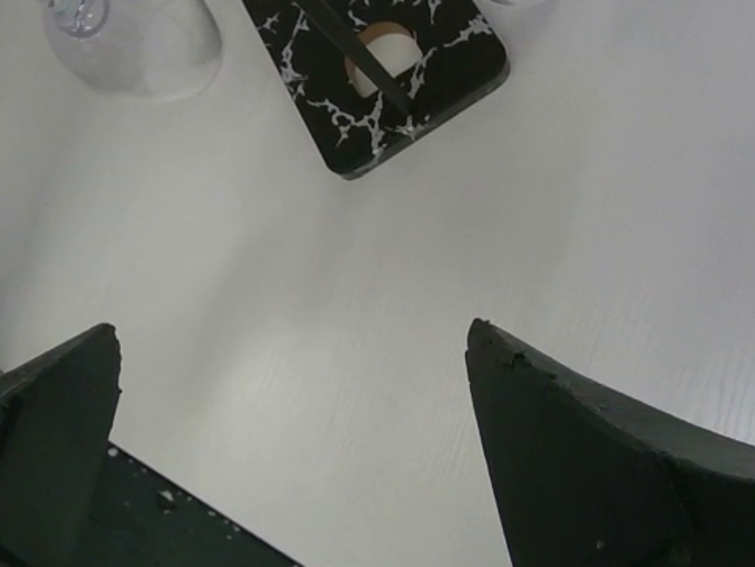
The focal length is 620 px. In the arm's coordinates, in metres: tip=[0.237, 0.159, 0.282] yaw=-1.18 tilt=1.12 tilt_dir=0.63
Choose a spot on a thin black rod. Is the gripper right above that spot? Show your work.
Thin black rod: at (353, 47)
Spot straight below the gripper: (485, 360)
Gap right in the picture ≈ -0.040 m
Gap up in the picture ≈ 0.163 m
Picture right, in the arm's axes = (cos(yaw), sin(yaw)) = (cos(-1.18), sin(-1.18)) = (0.381, -0.925)
Picture up, in the arm's axes = (-sin(yaw), cos(yaw)) = (0.925, 0.381)
Move = gap right × picture right + gap up × picture up = -0.040 × (0.381, -0.925) + 0.163 × (0.925, 0.381) = (0.136, 0.099) m
New position = tip + move = (0.237, 0.159) + (0.136, 0.099) = (0.373, 0.258) m
Distance to move = √(0.136² + 0.099²) = 0.168 m
Lined up (within 0.02 m)? 0.168 ≥ 0.02, so no
